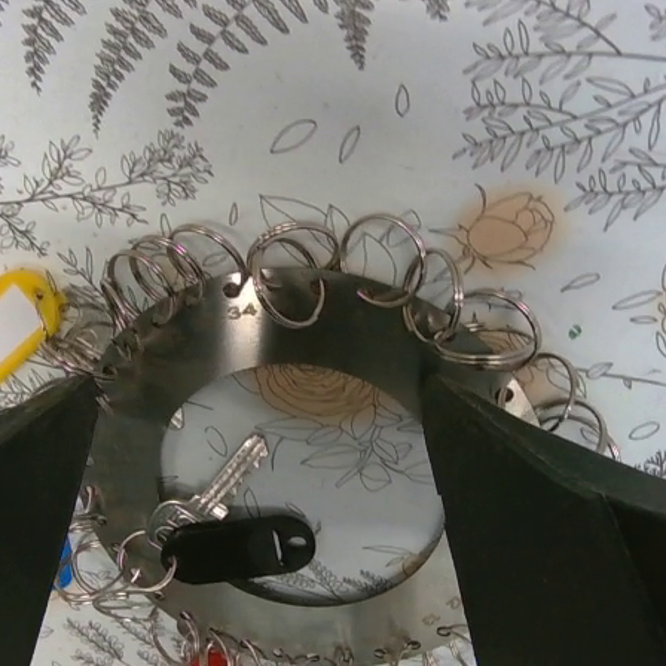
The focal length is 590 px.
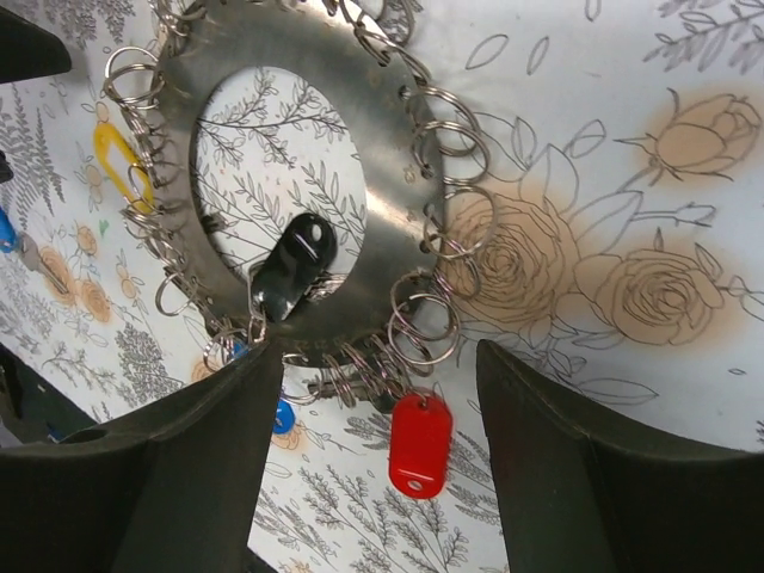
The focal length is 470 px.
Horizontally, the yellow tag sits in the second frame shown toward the left.
